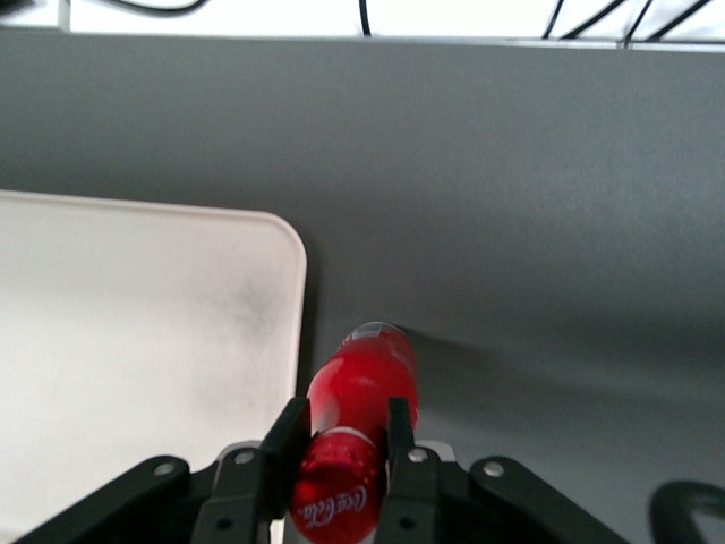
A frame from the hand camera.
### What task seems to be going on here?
Picking up or placing an object

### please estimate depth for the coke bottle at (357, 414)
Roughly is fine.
15 cm

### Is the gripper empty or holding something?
Holding something

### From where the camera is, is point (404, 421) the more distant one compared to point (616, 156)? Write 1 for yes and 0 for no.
0

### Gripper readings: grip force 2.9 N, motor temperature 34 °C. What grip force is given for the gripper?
2.9 N

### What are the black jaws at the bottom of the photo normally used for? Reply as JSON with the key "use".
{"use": "gripping and holding objects"}

